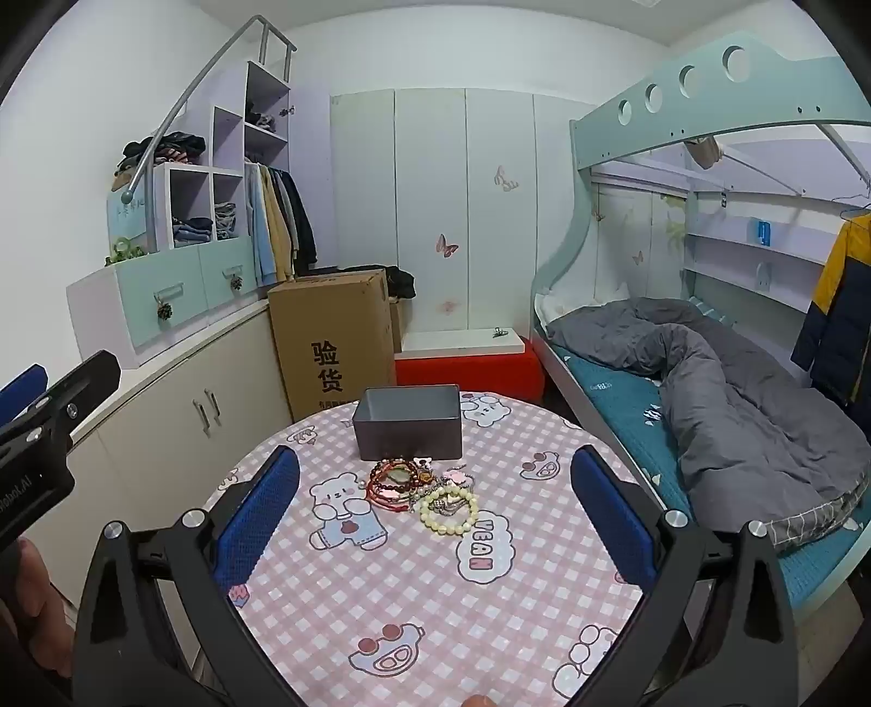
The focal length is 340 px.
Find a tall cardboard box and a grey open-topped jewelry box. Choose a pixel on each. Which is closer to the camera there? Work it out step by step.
Tall cardboard box: pixel (331, 325), depth ≈ 123.6 cm
Grey open-topped jewelry box: pixel (403, 421), depth ≈ 42.3 cm
Compare the depths: 42.3 < 123.6
Answer: grey open-topped jewelry box
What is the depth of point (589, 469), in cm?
9.5
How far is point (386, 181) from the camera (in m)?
1.671
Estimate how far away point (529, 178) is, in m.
1.656
